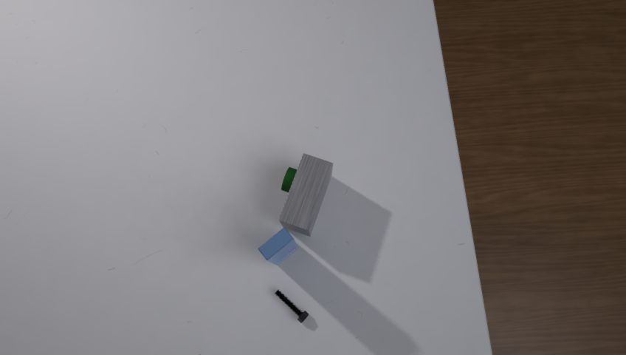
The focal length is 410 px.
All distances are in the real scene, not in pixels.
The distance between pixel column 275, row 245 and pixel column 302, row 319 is 9.9 cm.
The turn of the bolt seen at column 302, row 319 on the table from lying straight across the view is 42 degrees.
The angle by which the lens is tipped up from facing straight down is 15 degrees.
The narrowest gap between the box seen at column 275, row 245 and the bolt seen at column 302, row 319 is 2.2 cm.
